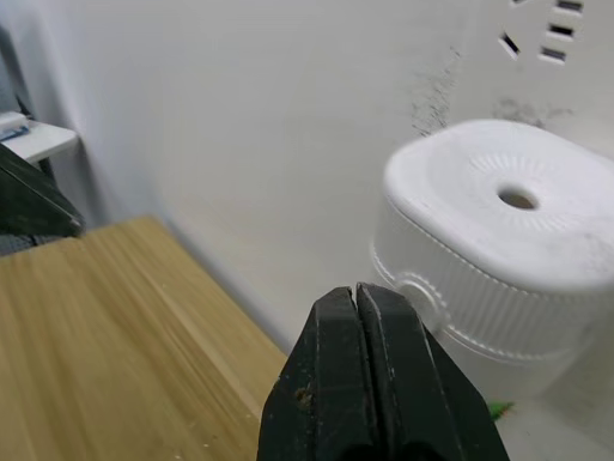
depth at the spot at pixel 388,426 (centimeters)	6.0
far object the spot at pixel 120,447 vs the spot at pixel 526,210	spot at pixel 120,447
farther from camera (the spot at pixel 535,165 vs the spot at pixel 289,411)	spot at pixel 535,165
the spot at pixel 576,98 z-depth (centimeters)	13.7
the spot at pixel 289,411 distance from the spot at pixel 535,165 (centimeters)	9.9
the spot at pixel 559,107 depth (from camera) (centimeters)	14.1
